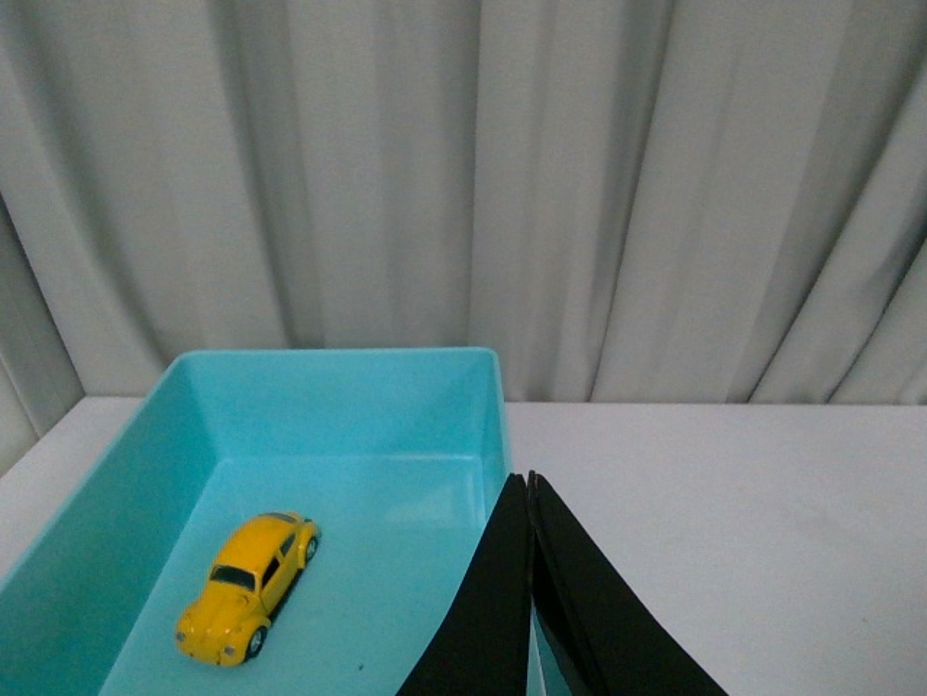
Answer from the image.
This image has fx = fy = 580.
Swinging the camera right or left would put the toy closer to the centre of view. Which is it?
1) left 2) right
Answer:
1
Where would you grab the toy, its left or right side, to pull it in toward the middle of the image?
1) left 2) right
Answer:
2
